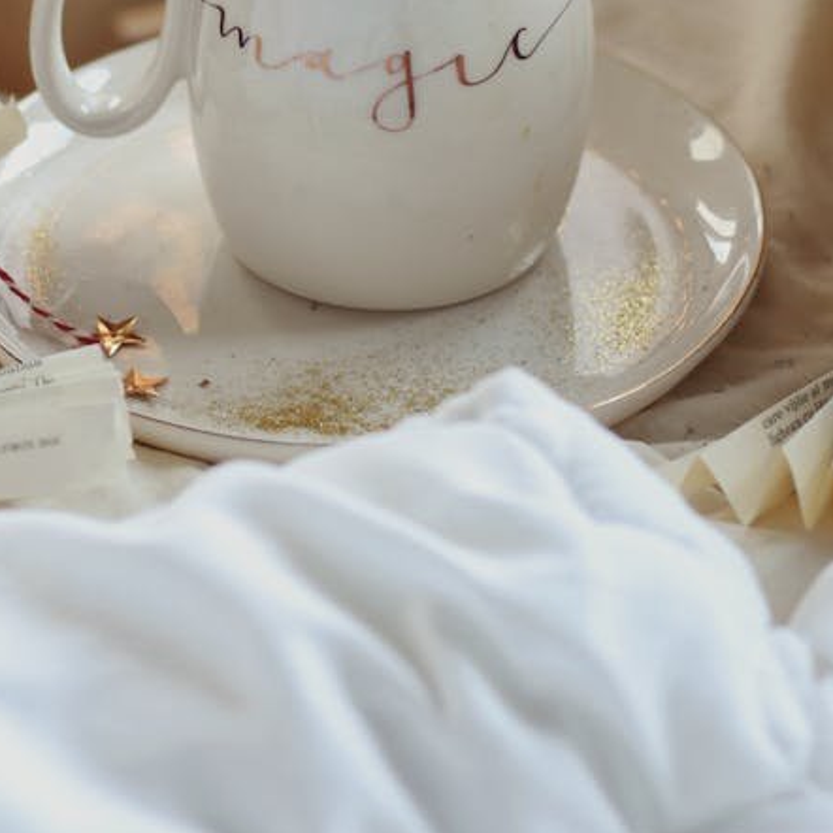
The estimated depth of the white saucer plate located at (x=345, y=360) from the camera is 71.1 centimetres.
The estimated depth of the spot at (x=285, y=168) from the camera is 70.4 centimetres.
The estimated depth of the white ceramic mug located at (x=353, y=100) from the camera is 69.0 centimetres.
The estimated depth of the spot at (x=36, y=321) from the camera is 72.5 centimetres.
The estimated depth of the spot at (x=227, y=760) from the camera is 55.8 centimetres.
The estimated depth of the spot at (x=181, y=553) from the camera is 57.5 centimetres.
